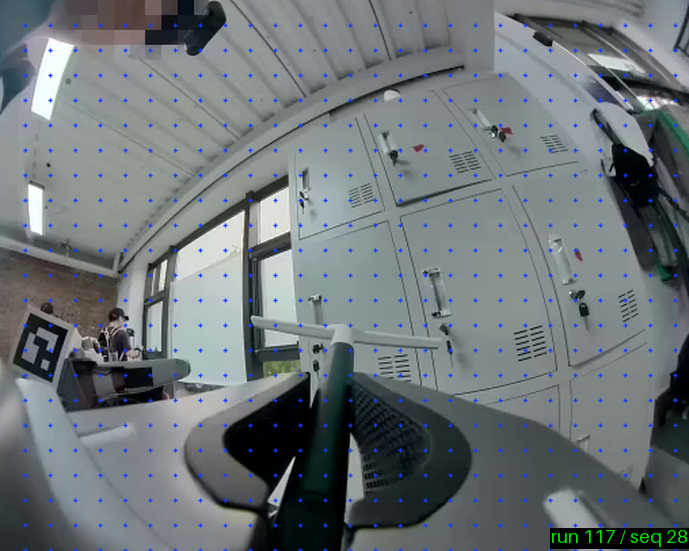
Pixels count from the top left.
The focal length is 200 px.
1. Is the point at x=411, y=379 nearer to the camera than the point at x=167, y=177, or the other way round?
The point at x=411, y=379 sits closer.
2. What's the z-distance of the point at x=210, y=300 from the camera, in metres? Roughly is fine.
I'd say 1.8 meters.
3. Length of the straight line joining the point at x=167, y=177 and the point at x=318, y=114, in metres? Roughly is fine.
The distance is about 1.7 meters.
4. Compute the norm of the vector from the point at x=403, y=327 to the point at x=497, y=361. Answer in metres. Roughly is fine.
0.2 meters
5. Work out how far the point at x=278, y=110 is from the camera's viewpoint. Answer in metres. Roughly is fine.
Looks like 1.4 meters.
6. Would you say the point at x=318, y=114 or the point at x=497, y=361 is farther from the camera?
The point at x=318, y=114 is deeper.
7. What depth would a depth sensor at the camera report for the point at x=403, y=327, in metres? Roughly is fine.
Somewhere near 0.4 meters.
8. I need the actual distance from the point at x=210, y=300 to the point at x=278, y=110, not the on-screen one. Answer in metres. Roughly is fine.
Somewhere around 1.8 meters.
